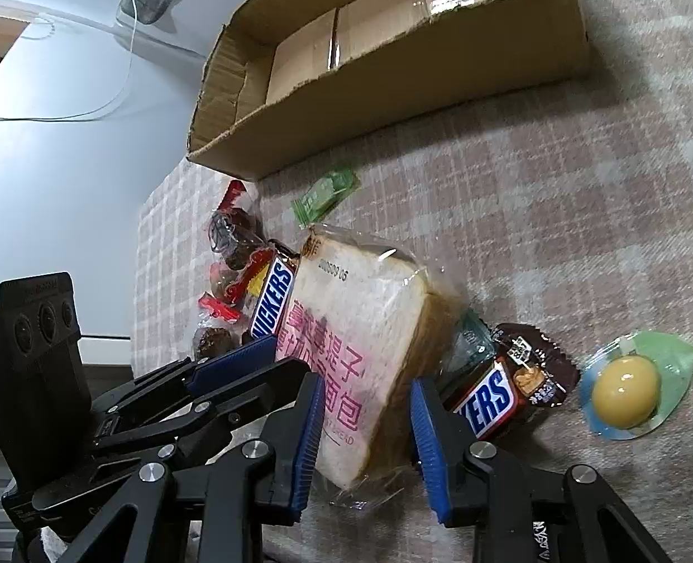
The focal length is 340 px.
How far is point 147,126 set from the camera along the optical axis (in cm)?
53.9

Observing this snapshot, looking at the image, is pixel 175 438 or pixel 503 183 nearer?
pixel 175 438

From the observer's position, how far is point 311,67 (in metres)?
0.238

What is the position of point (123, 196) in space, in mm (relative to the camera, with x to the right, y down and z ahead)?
(-381, -147, 485)

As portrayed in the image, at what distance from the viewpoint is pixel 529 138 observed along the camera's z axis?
0.136m

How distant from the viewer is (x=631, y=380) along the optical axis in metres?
0.085

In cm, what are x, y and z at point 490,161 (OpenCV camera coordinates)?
(6.8, -5.9, 14.8)

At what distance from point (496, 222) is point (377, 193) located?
71mm

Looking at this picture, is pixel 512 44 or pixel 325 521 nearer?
pixel 512 44

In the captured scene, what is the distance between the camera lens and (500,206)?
0.471ft

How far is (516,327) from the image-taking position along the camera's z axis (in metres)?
0.122

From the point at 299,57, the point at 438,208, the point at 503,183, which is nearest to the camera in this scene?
the point at 503,183

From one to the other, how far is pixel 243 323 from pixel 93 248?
37.3cm

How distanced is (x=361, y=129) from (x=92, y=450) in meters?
0.219

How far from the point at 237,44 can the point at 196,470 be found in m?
0.333

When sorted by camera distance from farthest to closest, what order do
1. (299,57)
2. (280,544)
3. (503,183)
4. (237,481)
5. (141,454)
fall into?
(299,57) → (280,544) → (503,183) → (141,454) → (237,481)

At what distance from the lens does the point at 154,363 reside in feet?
1.210

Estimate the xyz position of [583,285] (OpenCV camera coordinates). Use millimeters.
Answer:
(96, 1, 116)

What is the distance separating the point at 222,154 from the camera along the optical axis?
0.681ft

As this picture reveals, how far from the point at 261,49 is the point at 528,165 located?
0.278 meters

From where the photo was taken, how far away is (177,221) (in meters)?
0.365

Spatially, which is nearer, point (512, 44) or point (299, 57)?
point (512, 44)

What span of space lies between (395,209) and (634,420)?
15.1 cm
